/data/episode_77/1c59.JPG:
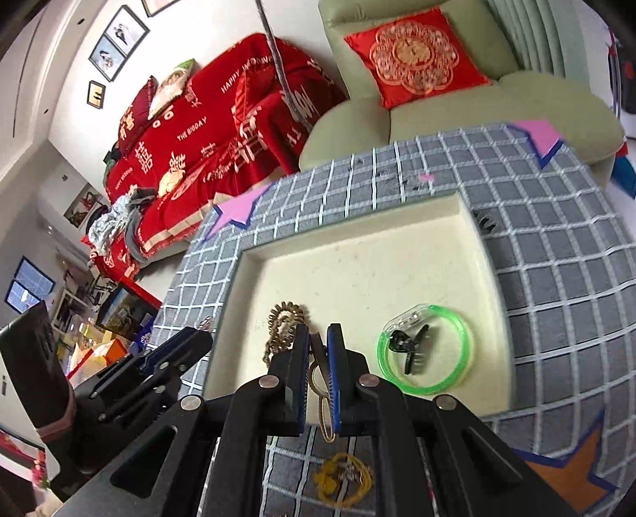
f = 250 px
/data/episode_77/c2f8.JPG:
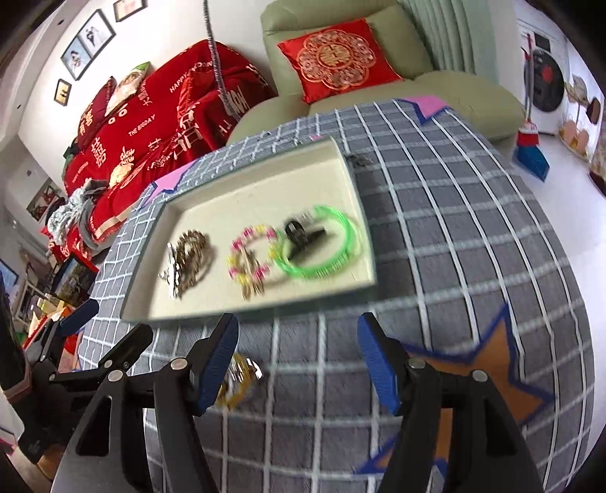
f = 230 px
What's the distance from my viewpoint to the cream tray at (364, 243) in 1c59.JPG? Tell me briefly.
Roughly 0.286 meters.
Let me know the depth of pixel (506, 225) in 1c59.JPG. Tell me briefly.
0.210 meters, roughly.
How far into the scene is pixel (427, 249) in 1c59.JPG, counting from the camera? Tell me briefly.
It's roughly 0.243 meters from the lens.
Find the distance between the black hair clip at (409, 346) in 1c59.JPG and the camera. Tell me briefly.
About 0.182 meters.
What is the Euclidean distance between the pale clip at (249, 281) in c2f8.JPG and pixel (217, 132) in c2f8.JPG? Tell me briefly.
That's roughly 0.795 meters.
